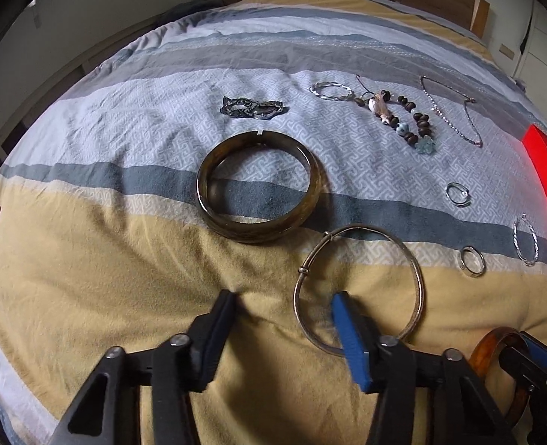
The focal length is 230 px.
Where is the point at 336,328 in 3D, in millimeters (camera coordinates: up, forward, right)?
(-45, 90, 27)

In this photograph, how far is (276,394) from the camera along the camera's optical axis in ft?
0.246

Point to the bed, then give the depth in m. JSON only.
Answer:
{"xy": [91, 282], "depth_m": 0.102}

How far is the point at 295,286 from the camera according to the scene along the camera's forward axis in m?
0.100

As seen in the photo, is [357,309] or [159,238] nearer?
[357,309]

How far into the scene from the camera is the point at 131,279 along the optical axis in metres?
0.104

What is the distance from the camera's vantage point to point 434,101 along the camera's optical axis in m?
0.188

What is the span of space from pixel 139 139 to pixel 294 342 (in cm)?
19.2

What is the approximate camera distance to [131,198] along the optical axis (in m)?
0.133

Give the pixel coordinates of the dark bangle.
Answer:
(258, 233)

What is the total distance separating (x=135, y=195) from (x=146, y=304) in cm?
7.4

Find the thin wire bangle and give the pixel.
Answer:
[418,277]

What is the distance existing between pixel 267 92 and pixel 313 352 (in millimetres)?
208

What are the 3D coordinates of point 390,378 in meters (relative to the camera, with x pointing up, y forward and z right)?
(-0.047, 0.052, 0.035)

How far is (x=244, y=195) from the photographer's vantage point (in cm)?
13.0

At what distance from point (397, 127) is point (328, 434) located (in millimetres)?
197

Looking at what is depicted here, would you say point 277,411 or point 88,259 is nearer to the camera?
point 277,411

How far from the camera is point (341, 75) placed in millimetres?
213

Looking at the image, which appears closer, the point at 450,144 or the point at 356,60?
the point at 450,144

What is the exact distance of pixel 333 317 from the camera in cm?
9.3
